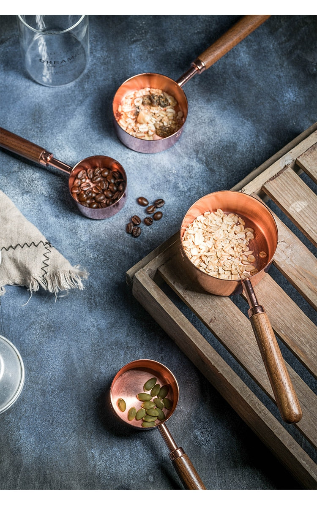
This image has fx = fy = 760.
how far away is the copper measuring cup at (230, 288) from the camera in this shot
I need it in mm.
644 millimetres
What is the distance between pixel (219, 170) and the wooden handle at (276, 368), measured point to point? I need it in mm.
243 millimetres
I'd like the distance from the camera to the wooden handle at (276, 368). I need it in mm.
591 millimetres
